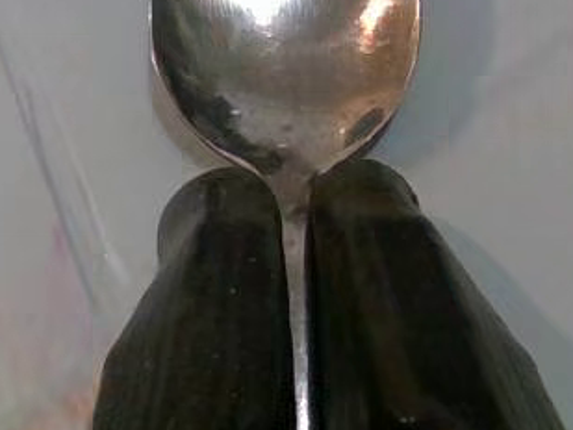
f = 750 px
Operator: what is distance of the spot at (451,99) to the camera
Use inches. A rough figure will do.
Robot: 5
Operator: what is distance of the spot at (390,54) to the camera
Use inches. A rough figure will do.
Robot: 4
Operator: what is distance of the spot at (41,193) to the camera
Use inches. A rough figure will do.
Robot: 5
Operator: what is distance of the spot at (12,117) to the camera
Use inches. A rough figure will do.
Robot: 5
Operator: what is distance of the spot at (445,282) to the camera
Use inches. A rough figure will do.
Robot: 3
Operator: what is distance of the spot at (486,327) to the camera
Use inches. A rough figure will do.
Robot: 3
